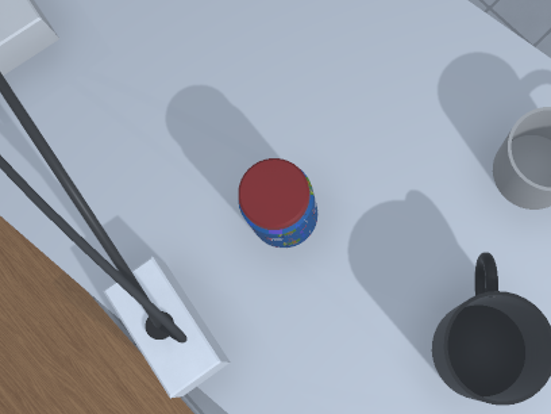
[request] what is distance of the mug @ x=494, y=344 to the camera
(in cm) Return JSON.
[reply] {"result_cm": 72.4}
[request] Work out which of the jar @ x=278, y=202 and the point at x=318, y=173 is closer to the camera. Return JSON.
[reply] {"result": "jar @ x=278, y=202"}
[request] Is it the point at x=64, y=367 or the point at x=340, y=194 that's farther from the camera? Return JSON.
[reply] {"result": "point at x=64, y=367"}
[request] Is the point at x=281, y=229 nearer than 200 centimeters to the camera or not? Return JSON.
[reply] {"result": true}
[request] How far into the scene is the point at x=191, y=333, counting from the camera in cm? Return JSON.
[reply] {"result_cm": 70.2}
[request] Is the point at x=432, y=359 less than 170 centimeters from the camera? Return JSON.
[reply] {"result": true}
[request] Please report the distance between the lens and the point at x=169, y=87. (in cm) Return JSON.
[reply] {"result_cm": 80.5}
